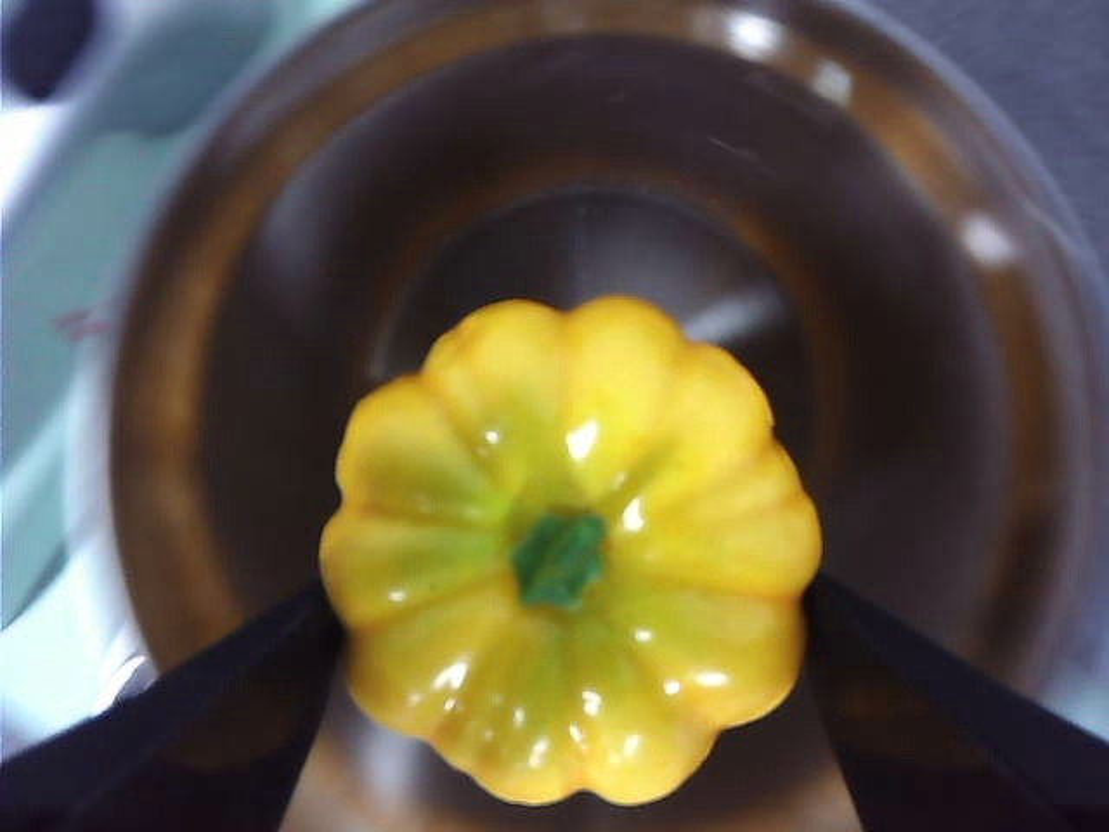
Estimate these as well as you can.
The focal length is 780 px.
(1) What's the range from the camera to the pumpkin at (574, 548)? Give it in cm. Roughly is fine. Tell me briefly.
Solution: From the viewpoint of this photo, the pumpkin at (574, 548) is 10 cm away.
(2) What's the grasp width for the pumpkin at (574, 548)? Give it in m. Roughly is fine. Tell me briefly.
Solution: The pumpkin at (574, 548) is approximately 0.07 m in width.
